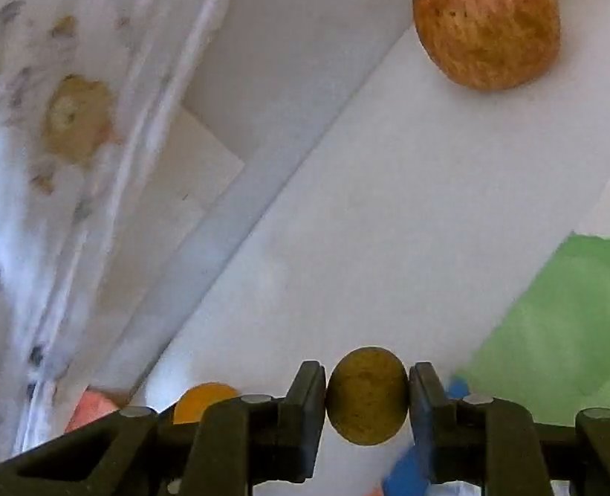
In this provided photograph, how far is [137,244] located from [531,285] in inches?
7.22

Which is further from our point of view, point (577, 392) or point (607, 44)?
point (607, 44)

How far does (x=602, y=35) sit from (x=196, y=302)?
228 millimetres

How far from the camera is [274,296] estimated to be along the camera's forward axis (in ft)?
0.822

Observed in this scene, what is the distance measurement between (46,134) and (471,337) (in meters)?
0.168

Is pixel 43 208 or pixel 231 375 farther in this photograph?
pixel 231 375

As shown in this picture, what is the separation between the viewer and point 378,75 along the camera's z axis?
0.868 ft

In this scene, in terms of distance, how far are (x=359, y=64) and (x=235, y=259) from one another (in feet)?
0.380

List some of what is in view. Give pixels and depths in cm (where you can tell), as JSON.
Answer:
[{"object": "red-yellow apple", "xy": [485, 24], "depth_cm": 19.6}, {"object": "smaller olive-yellow fruit", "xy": [365, 395], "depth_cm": 13.1}, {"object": "orange fruit", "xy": [203, 399]}]

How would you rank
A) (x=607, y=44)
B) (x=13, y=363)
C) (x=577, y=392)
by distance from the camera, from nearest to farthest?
(x=577, y=392), (x=607, y=44), (x=13, y=363)

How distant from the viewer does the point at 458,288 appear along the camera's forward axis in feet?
0.650

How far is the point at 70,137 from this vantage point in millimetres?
193

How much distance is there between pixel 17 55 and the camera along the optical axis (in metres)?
0.166

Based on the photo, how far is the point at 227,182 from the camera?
28.3cm

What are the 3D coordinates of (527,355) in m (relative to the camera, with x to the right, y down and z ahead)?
(0.072, 0.035, 0.171)

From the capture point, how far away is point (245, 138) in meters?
0.277

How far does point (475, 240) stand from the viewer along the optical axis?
202 mm

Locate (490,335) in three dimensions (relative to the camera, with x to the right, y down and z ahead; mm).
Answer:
(63, 30, 182)
